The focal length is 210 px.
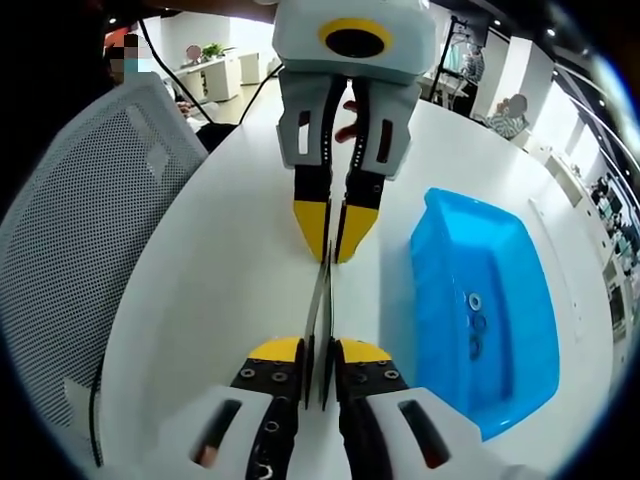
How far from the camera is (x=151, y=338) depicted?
107mm

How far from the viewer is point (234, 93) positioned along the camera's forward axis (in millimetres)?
2508

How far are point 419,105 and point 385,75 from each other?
0.557 m

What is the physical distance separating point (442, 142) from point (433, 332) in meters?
0.366

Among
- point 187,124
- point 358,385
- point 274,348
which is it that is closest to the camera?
point 358,385

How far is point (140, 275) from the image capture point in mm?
133

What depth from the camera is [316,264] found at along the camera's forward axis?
15.5 centimetres

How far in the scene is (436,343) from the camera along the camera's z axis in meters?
0.100

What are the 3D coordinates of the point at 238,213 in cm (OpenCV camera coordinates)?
(-7.4, -2.8, 17.9)

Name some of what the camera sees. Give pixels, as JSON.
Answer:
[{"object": "mesh chair", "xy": [90, 220]}]

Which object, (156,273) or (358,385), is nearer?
(358,385)

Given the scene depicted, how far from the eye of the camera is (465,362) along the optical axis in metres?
0.071

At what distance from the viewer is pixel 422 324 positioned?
0.406ft

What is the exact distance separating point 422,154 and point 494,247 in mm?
180

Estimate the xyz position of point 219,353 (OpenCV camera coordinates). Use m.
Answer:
(-0.065, 0.070, 0.112)

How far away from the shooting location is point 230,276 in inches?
5.66

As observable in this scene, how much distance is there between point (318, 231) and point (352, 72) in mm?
100

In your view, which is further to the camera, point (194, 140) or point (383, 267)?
point (194, 140)
